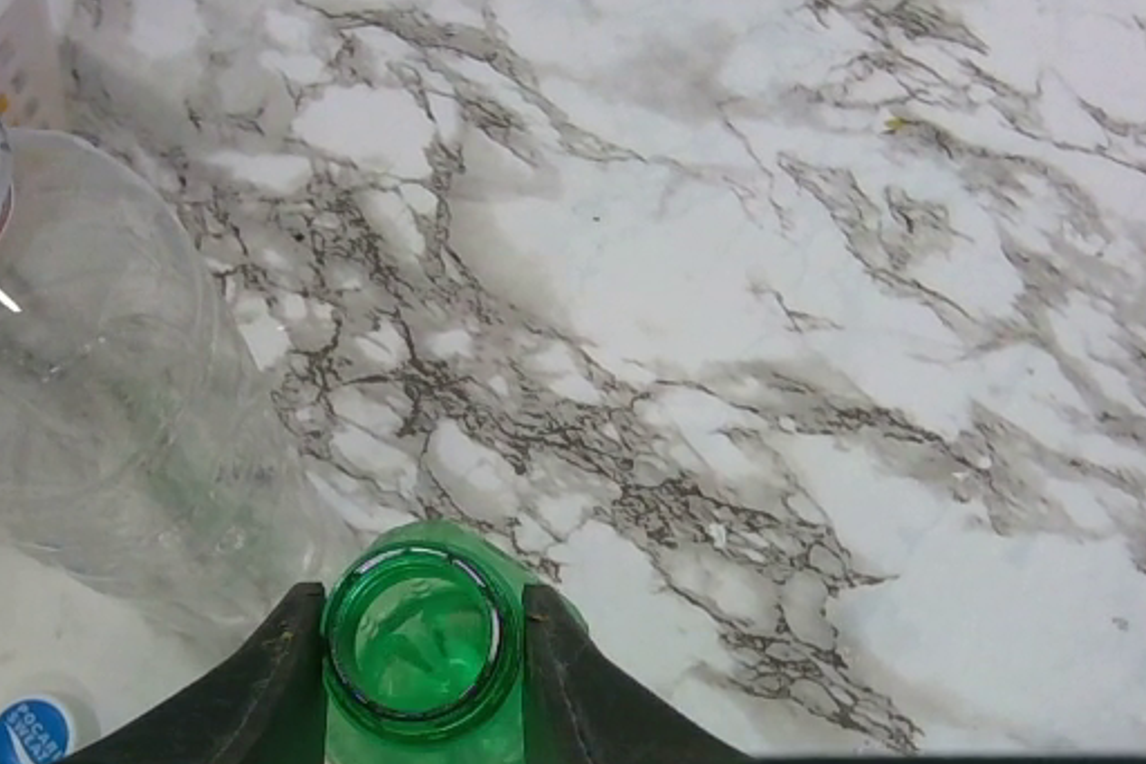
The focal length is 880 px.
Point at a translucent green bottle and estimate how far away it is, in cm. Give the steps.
Location: (426, 612)
Opposite edges: (325, 670), (517, 678)
Size in the image = √((517 − 325)² + (678 − 670)²) = 192 px
Actual size ≈ 2.8 cm
Distance from the camera = focal length × actual size / size in the image = 880 × 2.8 / 192 = 12.8 cm
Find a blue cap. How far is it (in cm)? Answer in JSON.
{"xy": [34, 733], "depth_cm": 25.8}
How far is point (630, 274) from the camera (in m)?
0.318
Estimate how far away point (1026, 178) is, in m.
0.328
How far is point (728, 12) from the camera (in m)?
0.353
